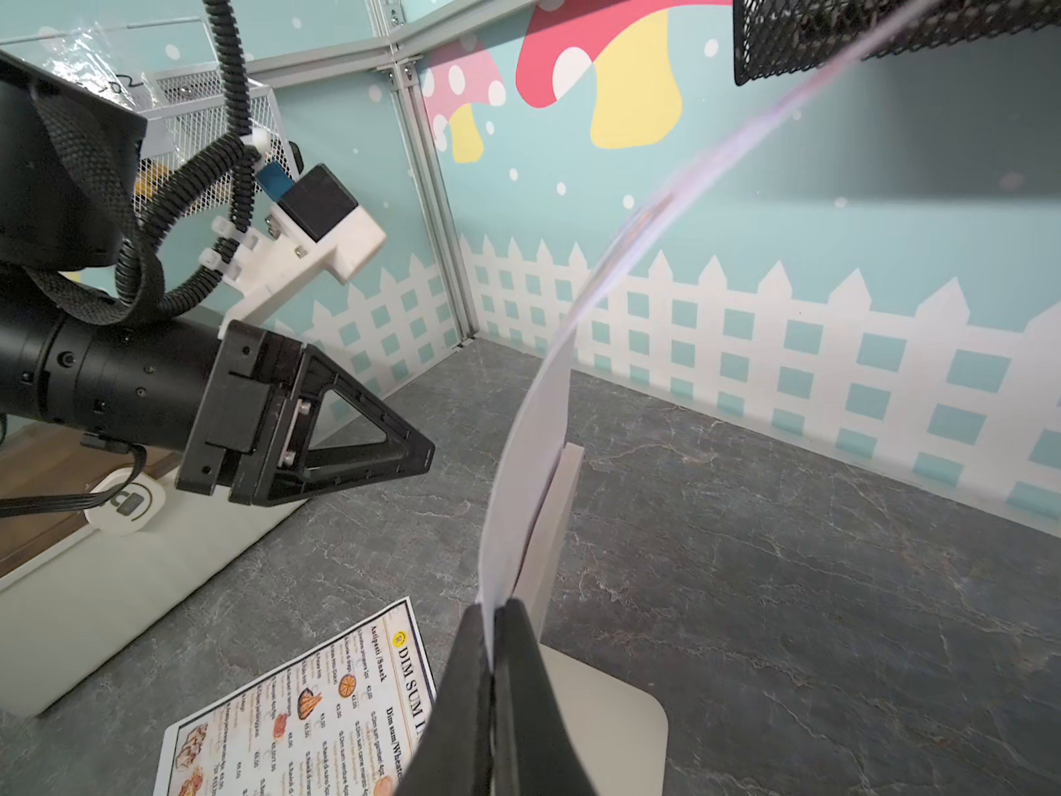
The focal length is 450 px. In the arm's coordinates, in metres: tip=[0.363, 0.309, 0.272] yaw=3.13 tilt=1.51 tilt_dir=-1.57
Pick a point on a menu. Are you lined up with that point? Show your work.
Menu: at (315, 731)
Spot straight below the gripper: (496, 640)
Gap right in the image ≈ -0.191 m
Gap up in the image ≈ 0.112 m, after correcting for the viewing angle (in raw pixels, the point is below the landing spot)
Image right, in the arm's axes = (cos(yaw), sin(yaw)) = (cos(3.13), sin(3.13)) = (-1.000, 0.012)
Image up, in the arm's axes = (-sin(yaw), cos(yaw)) = (-0.012, -1.000)
Move = gap right × image right + gap up × image up = -0.191 × (-1.000, 0.012) + 0.112 × (-0.012, -1.000) = (0.190, -0.114) m
Target = tip + move = (0.363, 0.309) + (0.190, -0.114) = (0.553, 0.195) m
Length of the move = √(0.190² + (-0.114)²) = 0.222 m
Lined up (within 0.02 m)? 0.222 ≥ 0.02, so no
